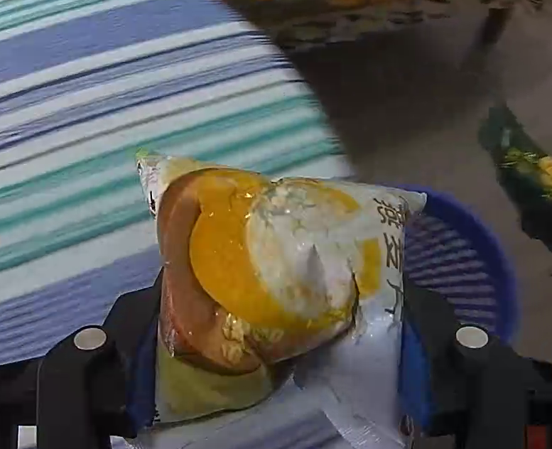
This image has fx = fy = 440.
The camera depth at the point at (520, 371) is 69 millimeters.
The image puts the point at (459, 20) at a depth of 1175 millimeters.
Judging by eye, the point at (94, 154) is 221 millimeters from the camera.
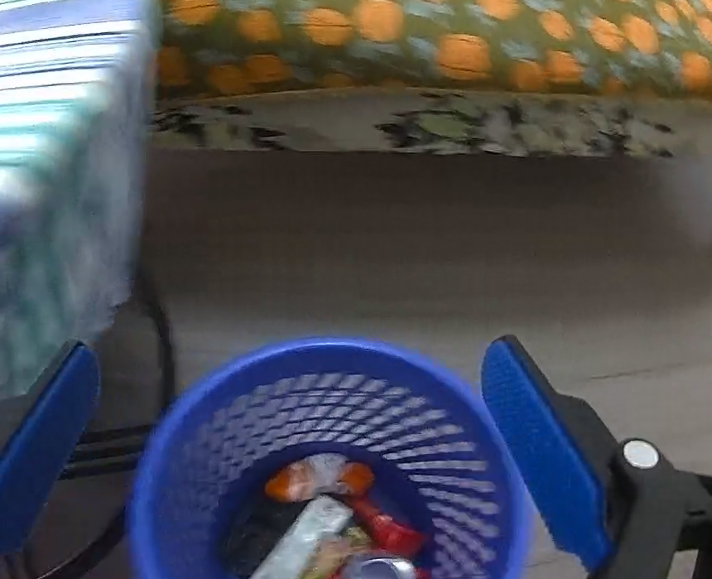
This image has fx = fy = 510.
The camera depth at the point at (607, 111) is 607 millimeters.
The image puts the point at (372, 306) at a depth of 697 millimeters.
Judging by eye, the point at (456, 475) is 396 millimeters from the camera.
